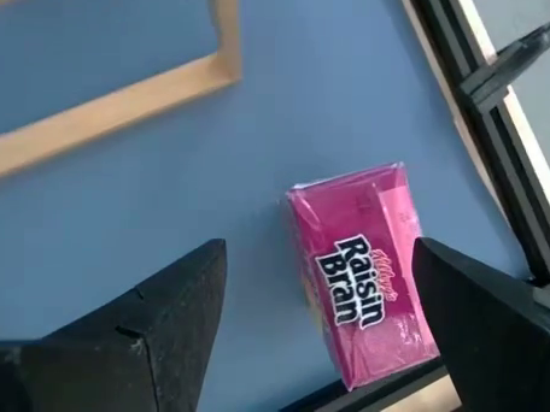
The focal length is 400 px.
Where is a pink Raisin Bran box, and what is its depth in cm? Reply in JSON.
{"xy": [357, 224], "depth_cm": 12.9}
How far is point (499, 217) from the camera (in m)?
0.271
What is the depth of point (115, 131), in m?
0.242
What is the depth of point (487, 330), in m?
0.074
